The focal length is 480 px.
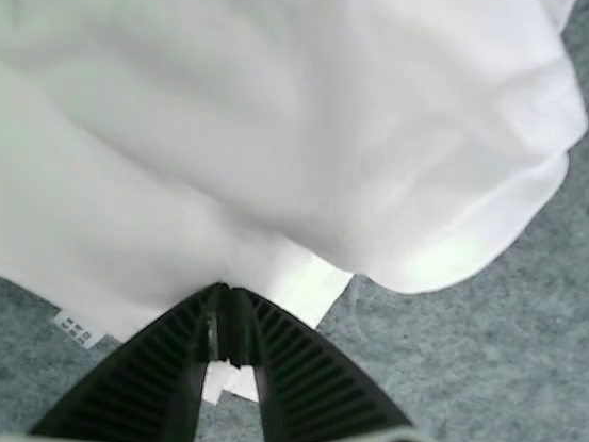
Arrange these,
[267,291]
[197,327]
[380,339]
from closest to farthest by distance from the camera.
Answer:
[197,327] → [267,291] → [380,339]

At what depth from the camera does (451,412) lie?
175 millimetres

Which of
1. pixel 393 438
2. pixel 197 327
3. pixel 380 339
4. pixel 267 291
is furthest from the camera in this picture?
pixel 380 339

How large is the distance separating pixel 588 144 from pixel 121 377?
12.8 centimetres

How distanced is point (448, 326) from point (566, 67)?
0.082 metres

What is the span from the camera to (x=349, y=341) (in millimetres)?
159

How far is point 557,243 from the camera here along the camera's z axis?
145 mm

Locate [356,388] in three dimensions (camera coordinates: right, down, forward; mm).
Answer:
(11, 31, 91)

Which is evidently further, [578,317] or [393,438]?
[578,317]

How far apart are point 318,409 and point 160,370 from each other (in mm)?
32

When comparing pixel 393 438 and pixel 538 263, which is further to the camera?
pixel 538 263

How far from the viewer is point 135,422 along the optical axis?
0.082m

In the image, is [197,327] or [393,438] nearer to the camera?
[393,438]

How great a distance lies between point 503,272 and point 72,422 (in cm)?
12.2

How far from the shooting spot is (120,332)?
0.476ft

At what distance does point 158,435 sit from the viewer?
0.267ft

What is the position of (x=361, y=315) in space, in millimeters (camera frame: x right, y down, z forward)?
(21, 30, 155)

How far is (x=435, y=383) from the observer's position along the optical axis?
0.168 metres

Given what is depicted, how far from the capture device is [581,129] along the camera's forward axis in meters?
0.127

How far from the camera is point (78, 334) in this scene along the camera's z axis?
153 millimetres

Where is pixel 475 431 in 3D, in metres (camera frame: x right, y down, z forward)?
(0.065, 0.076, 0.179)

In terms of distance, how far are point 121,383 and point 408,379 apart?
10.8cm

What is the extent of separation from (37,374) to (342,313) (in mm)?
104
